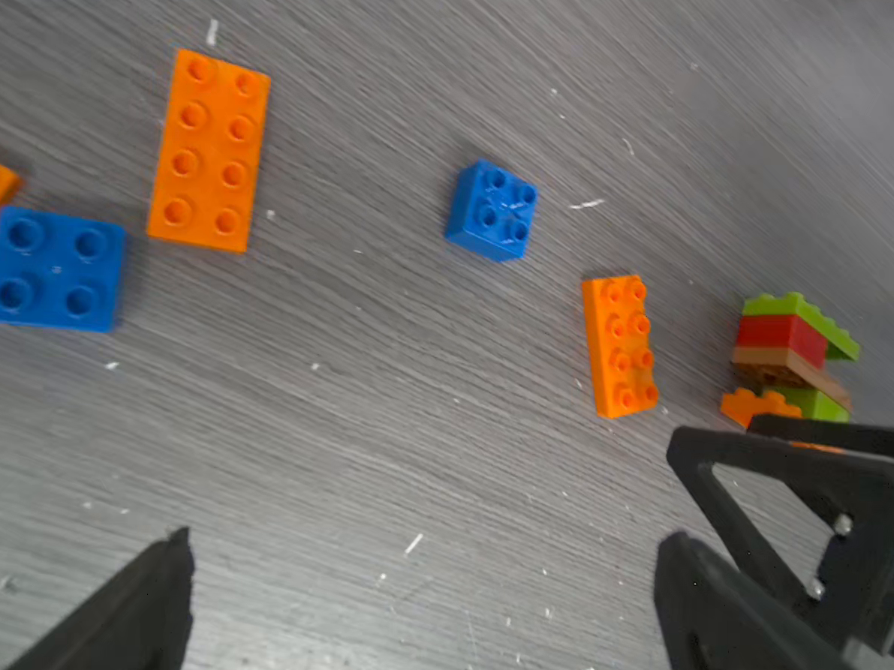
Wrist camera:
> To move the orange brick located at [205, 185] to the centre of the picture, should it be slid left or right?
right
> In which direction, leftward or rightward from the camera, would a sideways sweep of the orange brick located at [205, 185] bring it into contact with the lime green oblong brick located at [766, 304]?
rightward
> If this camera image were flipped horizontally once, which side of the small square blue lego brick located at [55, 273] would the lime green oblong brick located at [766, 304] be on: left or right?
left
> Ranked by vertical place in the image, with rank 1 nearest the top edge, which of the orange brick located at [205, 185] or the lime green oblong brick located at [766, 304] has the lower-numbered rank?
the orange brick
